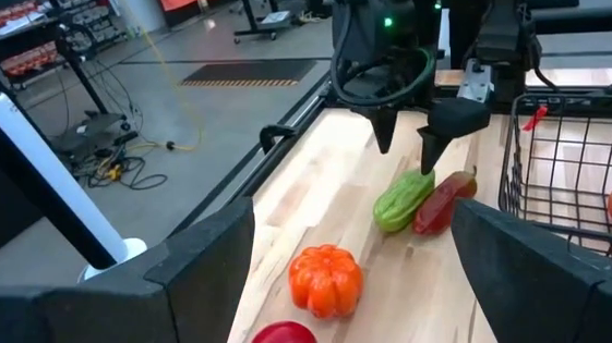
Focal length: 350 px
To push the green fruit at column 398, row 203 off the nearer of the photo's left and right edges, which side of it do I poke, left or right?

Left

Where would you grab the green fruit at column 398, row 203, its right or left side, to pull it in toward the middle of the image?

Left

